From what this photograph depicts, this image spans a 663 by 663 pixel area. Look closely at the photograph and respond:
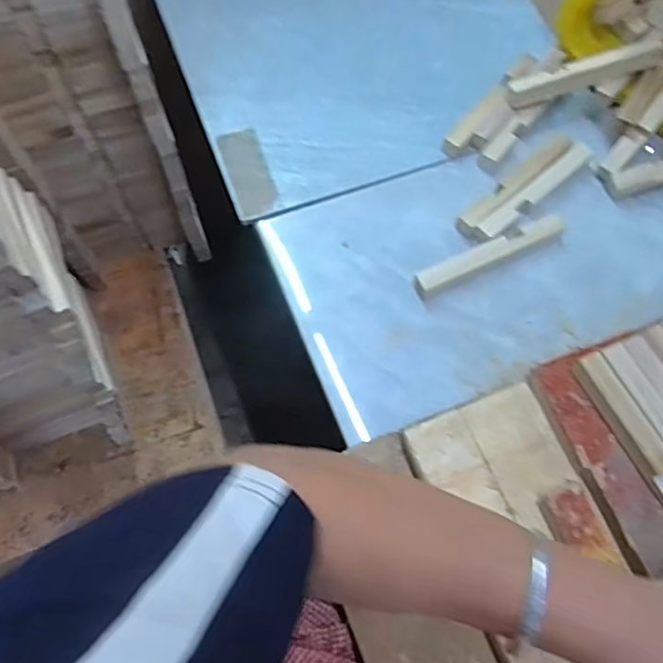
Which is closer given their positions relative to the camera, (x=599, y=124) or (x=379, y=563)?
(x=379, y=563)

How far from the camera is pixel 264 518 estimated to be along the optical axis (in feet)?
0.713

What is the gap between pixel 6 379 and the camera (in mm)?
560

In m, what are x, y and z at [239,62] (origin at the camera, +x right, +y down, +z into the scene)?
(-0.095, -0.282, 0.620)

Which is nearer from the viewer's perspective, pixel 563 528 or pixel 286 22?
pixel 563 528

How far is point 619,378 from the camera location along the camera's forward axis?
1.303 feet

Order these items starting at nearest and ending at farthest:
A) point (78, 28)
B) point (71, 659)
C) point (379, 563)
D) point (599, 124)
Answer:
point (71, 659), point (379, 563), point (78, 28), point (599, 124)

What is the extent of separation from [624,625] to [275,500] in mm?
165

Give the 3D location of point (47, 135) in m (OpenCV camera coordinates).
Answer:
(-0.286, -0.196, 0.601)

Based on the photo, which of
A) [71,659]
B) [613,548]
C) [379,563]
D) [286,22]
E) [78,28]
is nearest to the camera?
[71,659]

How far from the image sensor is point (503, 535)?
0.850ft

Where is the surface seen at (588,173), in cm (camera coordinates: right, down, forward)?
(25.5, -15.6, 56.2)

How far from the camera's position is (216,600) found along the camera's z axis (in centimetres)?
17.9

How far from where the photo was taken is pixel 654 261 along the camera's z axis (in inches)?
20.71

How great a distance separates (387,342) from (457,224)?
0.133 m

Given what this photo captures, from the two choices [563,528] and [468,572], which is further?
[563,528]

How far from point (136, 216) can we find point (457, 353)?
0.464m

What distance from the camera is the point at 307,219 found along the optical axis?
547 millimetres

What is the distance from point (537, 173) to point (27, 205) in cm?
46.5

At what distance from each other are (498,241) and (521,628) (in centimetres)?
36.0

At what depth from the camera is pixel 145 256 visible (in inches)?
31.63

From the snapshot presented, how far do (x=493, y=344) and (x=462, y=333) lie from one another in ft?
0.093

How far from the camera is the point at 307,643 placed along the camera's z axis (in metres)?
0.387
